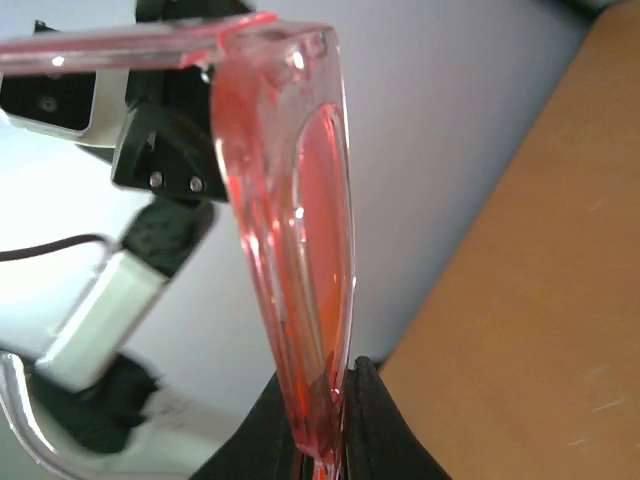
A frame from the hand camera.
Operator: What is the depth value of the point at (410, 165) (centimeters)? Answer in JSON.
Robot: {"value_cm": 70}
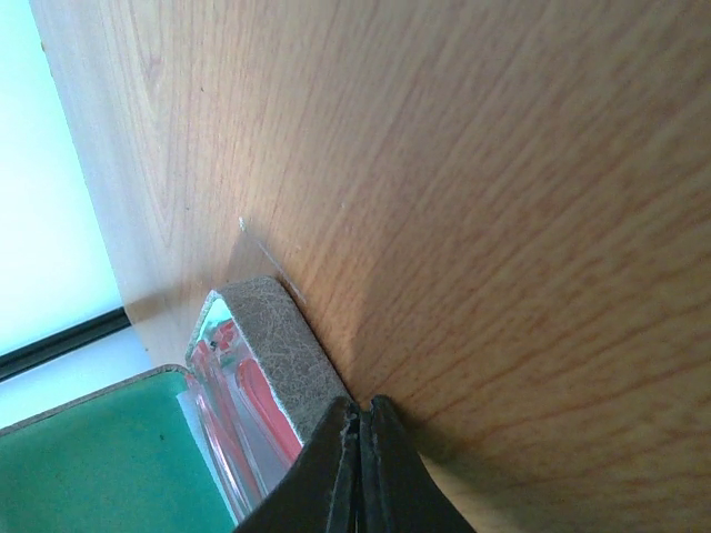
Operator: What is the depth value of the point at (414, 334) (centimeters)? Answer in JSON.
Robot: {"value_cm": 7}
